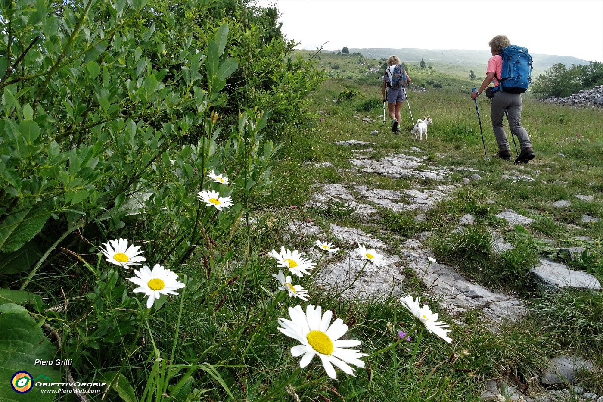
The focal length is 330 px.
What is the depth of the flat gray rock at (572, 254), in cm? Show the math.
Endpoints: (559, 250), (585, 250)
Physical size ~ 24.9 cm
Apparent size = 585 - 559 = 26 px
Distance from the camera = focal length * physical size / apparent size = 330 * 24.9 / 26 = 316.0 cm
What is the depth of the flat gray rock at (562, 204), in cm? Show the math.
Endpoints: (552, 203), (570, 203)
Physical size ~ 27.6 cm
Apparent size = 570 - 552 = 18 px
Distance from the camera = focal length * physical size / apparent size = 330 * 27.6 / 18 = 506.0 cm
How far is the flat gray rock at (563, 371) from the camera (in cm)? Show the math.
Endpoints: (543, 372), (591, 368)
Physical size ~ 27.7 cm
Apparent size = sqrt((591 - 543)**2 + (372 - 368)**2) = 48 px
Distance from the camera = focal length * physical size / apparent size = 330 * 27.7 / 48 = 190.4 cm
